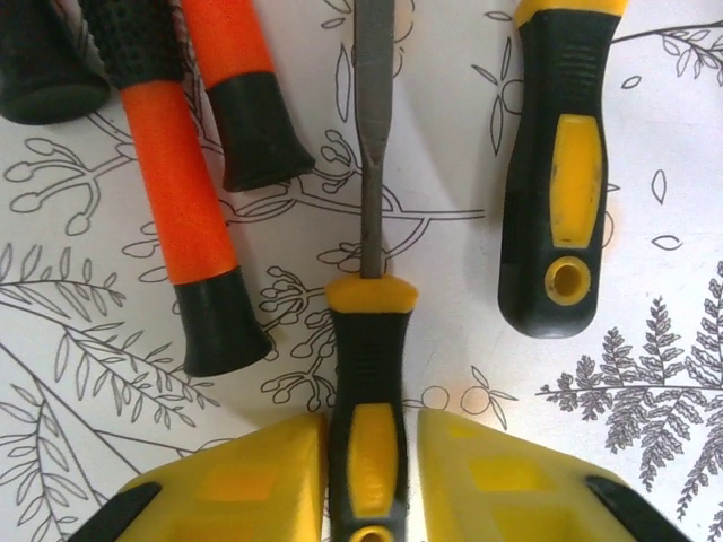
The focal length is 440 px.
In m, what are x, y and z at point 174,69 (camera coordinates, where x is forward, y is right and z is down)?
(0.069, -0.030, -0.032)

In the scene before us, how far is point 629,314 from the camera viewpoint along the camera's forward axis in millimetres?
96

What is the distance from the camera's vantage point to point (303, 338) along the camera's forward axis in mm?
89

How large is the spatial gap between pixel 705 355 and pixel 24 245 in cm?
14.4

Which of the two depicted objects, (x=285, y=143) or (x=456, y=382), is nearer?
(x=285, y=143)

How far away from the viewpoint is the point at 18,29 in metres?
0.066

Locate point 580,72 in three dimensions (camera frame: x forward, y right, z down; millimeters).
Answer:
(74, 36, -34)

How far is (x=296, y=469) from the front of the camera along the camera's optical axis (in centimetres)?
7.0

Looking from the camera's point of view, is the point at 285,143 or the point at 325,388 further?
the point at 325,388

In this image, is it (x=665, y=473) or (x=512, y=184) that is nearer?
(x=512, y=184)

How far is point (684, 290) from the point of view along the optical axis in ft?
0.316

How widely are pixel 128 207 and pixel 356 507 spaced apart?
0.070 m

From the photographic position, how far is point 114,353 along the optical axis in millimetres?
85

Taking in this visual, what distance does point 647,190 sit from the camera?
9.1cm

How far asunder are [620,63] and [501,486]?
0.270 feet

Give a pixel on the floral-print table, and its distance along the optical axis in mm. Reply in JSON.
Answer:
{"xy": [633, 429], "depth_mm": 102}

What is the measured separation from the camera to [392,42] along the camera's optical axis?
77mm
